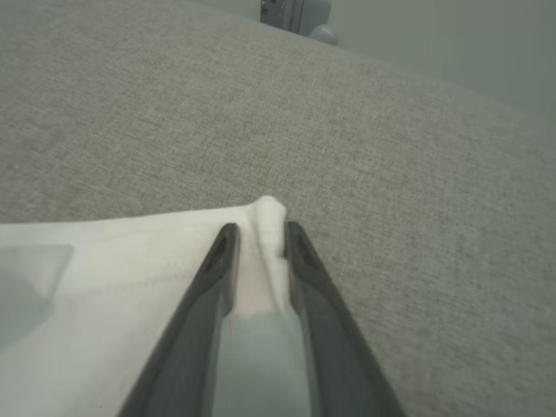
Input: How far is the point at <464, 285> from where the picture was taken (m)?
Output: 0.101
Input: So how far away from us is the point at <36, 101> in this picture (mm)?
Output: 104
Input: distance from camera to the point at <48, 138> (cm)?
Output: 9.8
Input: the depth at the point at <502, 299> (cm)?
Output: 10.1
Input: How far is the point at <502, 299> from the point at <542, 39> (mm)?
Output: 397
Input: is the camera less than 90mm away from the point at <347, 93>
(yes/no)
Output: No.
